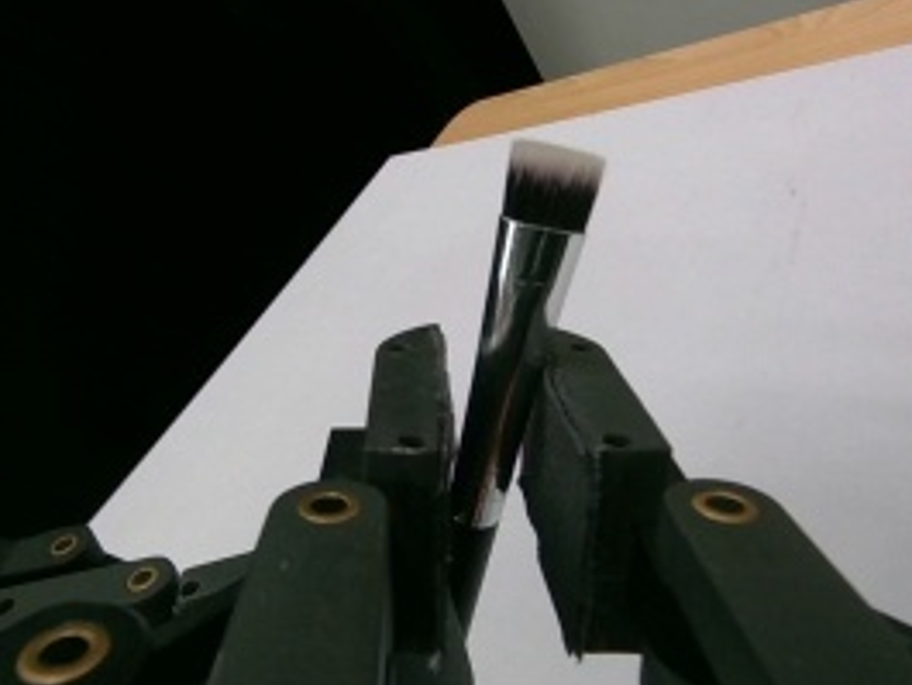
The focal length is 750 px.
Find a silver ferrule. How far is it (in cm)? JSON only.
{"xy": [538, 249], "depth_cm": 8.5}
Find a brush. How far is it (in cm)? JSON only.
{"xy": [552, 184], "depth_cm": 8.1}
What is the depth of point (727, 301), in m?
0.297
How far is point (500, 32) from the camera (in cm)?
149.6
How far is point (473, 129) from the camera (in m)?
0.616
